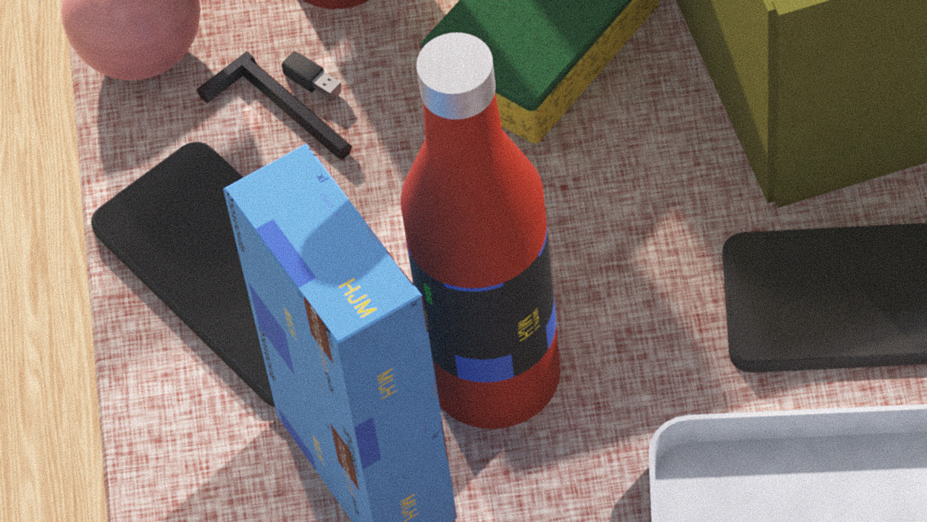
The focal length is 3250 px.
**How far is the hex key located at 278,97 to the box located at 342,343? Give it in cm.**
About 31cm.

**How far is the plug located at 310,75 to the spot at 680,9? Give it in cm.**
About 18cm.

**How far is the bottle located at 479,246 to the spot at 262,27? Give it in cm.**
About 30cm.

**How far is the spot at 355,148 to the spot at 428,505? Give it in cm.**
About 21cm.

